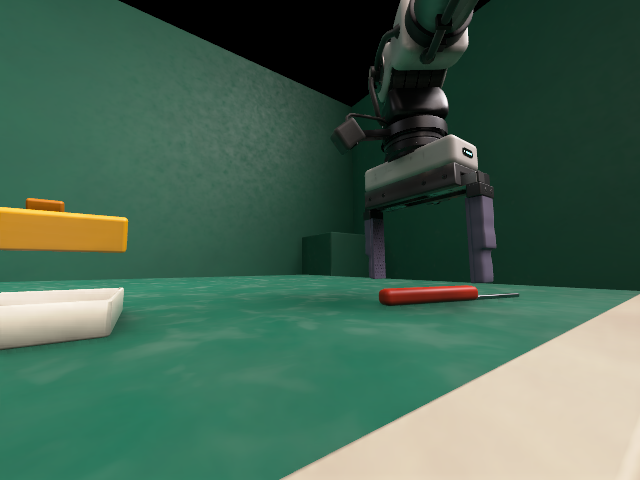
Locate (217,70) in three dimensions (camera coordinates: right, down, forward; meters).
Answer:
(-0.737, -1.219, 1.840)

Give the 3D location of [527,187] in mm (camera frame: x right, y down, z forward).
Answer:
(1088, -275, 1342)

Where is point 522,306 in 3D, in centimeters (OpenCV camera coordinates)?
(18.9, 6.2, 23.9)

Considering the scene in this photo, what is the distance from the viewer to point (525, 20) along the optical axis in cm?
139.0

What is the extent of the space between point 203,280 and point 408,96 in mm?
655

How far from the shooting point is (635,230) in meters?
1.038

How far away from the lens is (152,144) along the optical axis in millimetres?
1573

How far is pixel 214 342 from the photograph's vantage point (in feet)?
0.422

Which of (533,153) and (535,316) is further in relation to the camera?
(533,153)

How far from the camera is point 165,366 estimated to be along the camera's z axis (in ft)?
0.321

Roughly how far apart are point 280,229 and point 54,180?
128.4 cm

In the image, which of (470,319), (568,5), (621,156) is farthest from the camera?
(568,5)

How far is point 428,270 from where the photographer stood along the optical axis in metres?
1.783

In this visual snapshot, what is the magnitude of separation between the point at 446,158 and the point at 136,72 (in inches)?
80.50

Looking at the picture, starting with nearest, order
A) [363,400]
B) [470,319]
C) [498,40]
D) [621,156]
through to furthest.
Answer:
[363,400]
[470,319]
[621,156]
[498,40]

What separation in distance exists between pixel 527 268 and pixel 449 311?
1473mm

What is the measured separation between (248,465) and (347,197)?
2450 millimetres

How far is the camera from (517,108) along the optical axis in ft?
4.588

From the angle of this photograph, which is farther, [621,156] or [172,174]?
[172,174]

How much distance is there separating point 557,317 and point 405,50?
0.816 feet

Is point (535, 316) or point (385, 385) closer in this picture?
point (385, 385)

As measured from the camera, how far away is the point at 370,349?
117 millimetres

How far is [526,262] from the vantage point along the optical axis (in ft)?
4.356
